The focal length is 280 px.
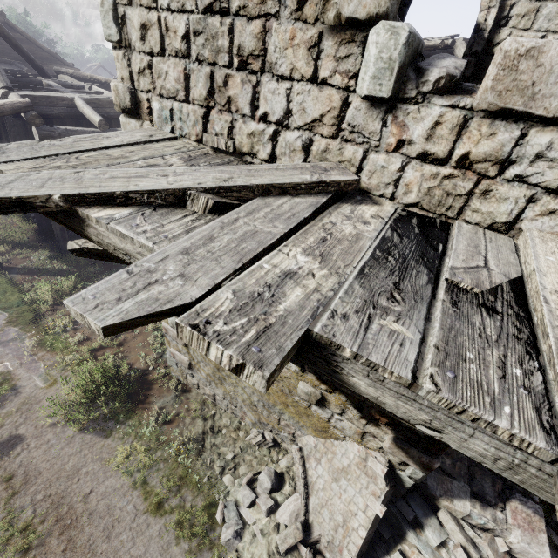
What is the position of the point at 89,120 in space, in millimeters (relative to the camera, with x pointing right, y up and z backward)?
(-8767, 7316, -12898)

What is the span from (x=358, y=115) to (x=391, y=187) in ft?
2.38

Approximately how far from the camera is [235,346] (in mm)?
1111

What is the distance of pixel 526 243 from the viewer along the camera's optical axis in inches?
84.9

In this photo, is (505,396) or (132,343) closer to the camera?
(505,396)

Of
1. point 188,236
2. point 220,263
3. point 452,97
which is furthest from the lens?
point 452,97

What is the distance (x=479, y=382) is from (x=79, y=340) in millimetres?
10456

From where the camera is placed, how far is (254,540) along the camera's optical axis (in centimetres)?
497

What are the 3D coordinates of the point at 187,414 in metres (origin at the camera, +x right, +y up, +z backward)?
(-2.32, -3.42, -7.05)

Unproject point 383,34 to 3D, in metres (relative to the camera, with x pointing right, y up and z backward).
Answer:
(0.80, 1.87, -2.14)

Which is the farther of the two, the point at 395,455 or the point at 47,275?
the point at 47,275

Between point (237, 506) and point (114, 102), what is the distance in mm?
7302

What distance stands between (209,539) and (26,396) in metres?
5.69

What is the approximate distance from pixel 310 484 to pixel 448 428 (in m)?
5.39

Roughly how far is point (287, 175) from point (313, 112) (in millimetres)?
841

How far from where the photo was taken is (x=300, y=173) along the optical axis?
8.19 feet

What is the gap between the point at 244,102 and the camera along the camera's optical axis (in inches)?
120

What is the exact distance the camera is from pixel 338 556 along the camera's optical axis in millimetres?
4699

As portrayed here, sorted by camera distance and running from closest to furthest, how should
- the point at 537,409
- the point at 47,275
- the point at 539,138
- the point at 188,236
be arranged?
the point at 537,409, the point at 188,236, the point at 539,138, the point at 47,275

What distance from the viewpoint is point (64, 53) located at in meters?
43.1

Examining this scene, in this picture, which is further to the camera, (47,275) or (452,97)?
(47,275)

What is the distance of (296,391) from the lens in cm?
515

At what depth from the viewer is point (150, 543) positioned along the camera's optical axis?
4.90 m
